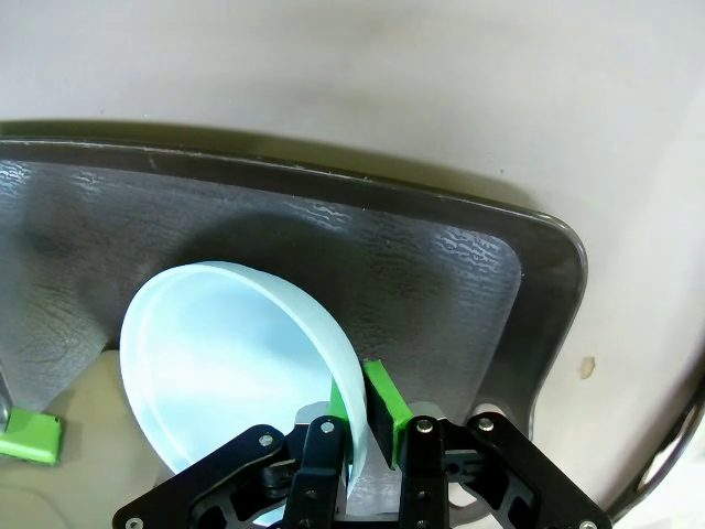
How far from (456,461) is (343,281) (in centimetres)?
9.8

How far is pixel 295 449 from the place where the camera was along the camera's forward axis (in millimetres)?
99

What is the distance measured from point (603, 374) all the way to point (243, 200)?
0.690ft

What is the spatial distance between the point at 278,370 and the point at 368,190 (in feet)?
0.297

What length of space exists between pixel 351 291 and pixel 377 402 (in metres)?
0.065

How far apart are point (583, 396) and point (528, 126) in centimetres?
15.6

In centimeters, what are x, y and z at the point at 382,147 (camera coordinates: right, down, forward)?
(1.2, -5.0, 15.4)

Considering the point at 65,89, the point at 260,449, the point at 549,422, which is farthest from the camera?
the point at 549,422

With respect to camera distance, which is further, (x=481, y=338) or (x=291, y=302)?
(x=481, y=338)

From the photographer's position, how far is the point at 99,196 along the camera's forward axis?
0.169m

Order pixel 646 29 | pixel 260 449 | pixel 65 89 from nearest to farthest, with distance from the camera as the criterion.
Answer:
pixel 260 449 < pixel 646 29 < pixel 65 89

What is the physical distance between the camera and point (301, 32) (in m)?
0.138

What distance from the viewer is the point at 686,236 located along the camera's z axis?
0.155 m

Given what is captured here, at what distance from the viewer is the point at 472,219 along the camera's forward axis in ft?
0.499

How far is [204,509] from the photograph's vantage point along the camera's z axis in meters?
0.076

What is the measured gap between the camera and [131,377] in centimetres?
16.1

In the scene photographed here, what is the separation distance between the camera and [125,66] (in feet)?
0.475

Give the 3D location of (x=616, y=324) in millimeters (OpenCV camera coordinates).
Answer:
(139, 28, 179)

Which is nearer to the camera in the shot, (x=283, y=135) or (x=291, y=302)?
(x=291, y=302)

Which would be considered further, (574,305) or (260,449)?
(574,305)

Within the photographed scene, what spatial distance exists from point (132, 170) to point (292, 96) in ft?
0.269

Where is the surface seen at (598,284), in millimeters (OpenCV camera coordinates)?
(120, 6, 171)

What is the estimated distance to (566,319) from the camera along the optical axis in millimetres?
150
